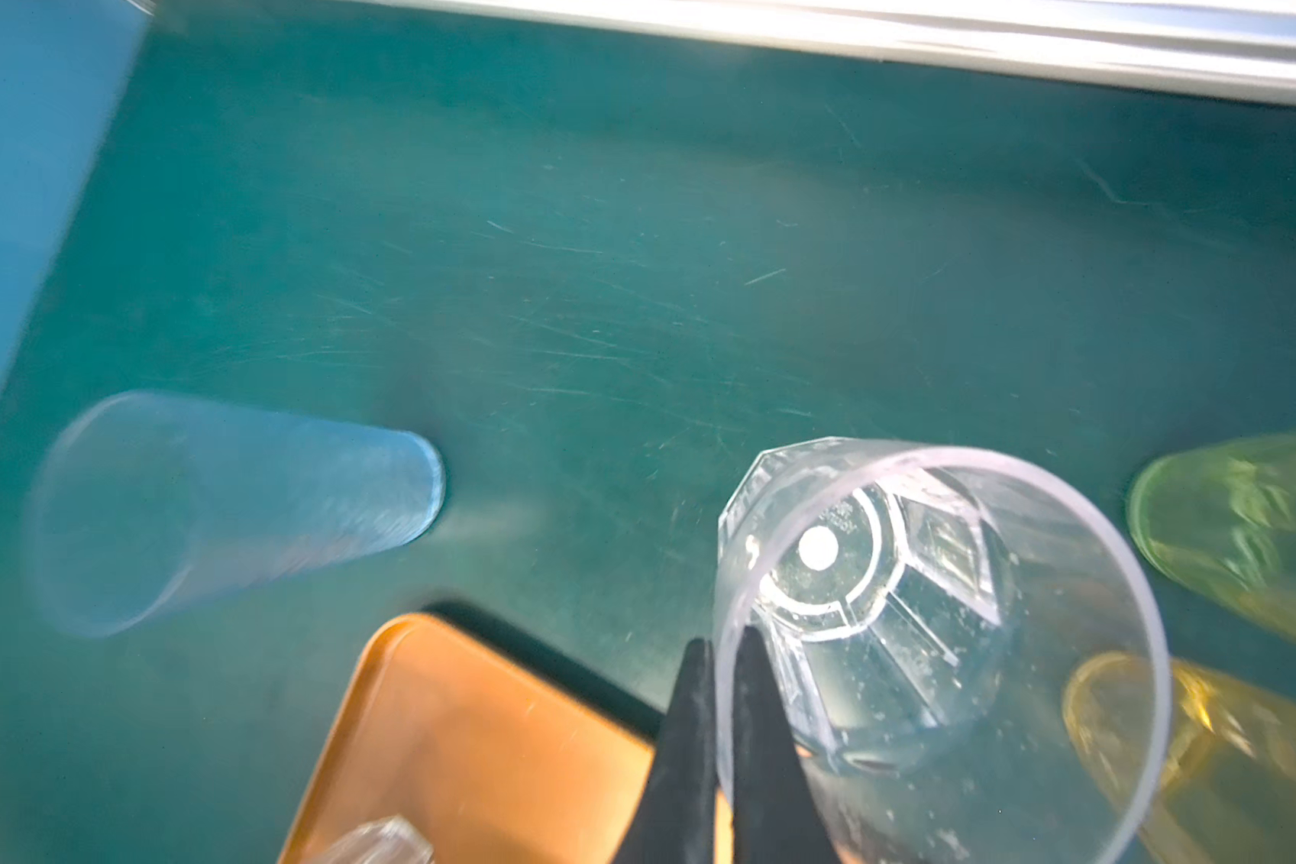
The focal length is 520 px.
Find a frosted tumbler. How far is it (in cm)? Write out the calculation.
Pixel: (191, 499)
Opposite edges: (197, 399), (253, 584)
Size in the image = √((253 - 197)² + (584 - 399)²) = 193 px
Actual size ≈ 7.3 cm
Distance = focal length × actual size / size in the image = 520 × 7.3 / 193 = 19.7 cm
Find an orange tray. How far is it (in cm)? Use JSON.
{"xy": [460, 744], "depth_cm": 28.8}
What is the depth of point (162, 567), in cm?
18.5
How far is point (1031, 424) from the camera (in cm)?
26.2
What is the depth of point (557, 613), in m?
0.29
